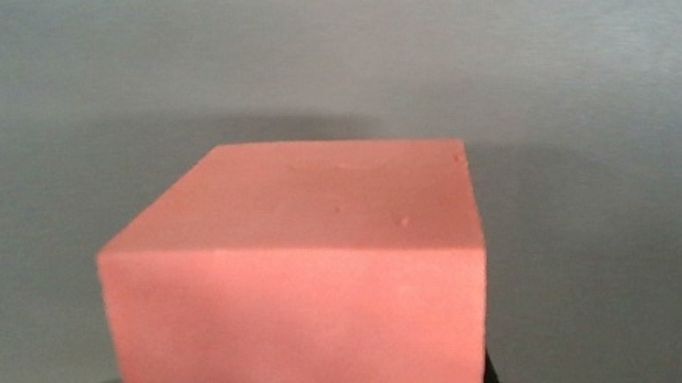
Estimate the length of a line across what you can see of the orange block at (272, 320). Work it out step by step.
True span ≈ 6.2 cm
Edges: (109, 320), (484, 320)
Span in the image = 484 − 109 = 375 px
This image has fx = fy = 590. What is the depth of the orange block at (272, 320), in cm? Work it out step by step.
Depth = focal length × true span / span in the image = 590 × 6.2 / 375 = 9.8 cm
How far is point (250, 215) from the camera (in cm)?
10.6
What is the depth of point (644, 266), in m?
0.211
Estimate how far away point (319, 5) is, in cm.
19.0
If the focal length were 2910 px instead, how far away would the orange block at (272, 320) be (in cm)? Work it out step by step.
Depth = focal length × true span / span in the image = 2910 × 6.2 / 375 = 48.1 cm
